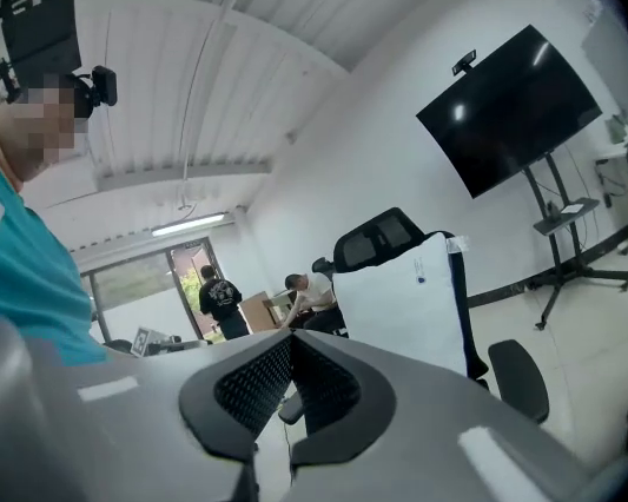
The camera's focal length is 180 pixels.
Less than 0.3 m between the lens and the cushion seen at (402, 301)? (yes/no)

No.

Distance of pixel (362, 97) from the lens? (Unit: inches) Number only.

58.9

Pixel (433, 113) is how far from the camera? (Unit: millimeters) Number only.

909

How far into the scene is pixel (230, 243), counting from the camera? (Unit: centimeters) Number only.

360.7

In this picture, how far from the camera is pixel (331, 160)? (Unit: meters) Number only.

1.985

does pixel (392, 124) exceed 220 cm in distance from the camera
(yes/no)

No.

